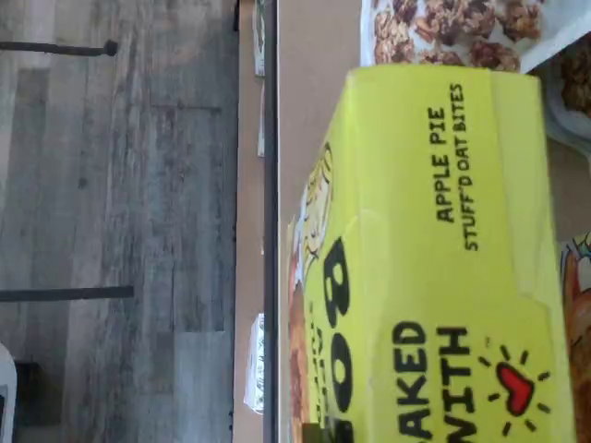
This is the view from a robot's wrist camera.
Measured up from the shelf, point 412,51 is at 5.2cm.
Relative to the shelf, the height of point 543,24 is 11.0cm.
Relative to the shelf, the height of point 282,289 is 0.0cm.
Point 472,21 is 8.8cm above the shelf.
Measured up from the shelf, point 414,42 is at 5.6cm.
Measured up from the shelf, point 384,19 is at 3.9cm.
